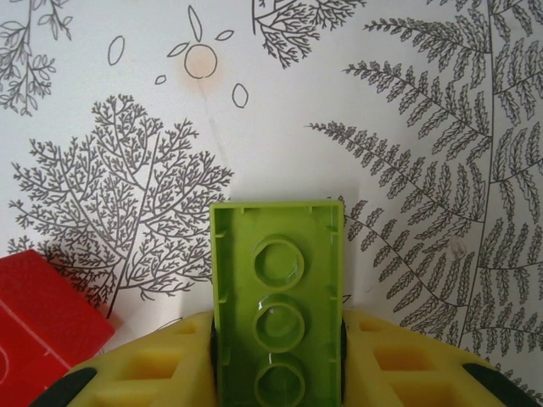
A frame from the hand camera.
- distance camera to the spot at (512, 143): 93 mm
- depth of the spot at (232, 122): 90 mm
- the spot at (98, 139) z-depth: 89 mm
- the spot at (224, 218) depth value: 86 mm
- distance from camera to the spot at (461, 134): 93 mm
